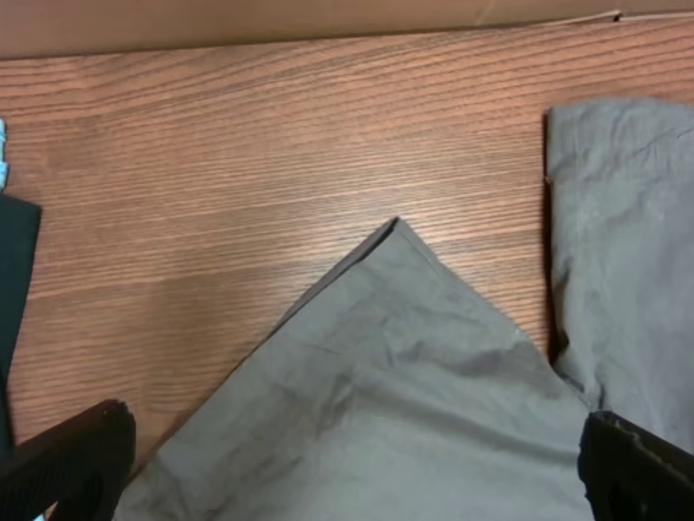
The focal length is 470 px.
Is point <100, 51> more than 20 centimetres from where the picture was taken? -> yep
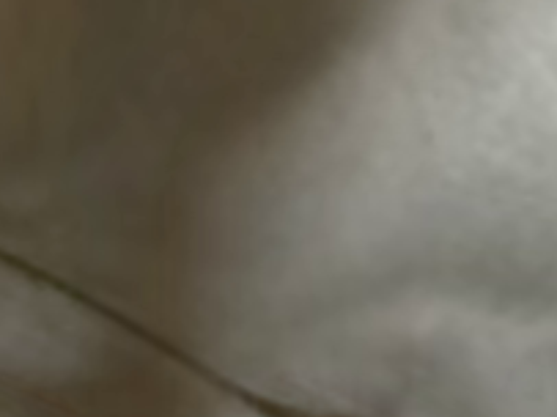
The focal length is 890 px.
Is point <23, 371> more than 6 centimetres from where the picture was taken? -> yep
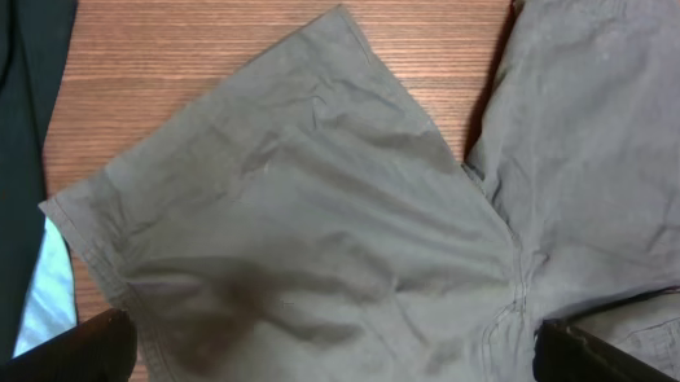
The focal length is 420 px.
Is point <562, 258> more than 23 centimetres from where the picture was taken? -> yep
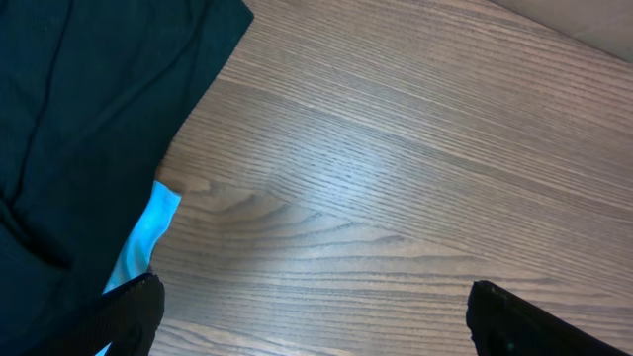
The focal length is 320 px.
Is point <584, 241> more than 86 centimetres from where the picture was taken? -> nope
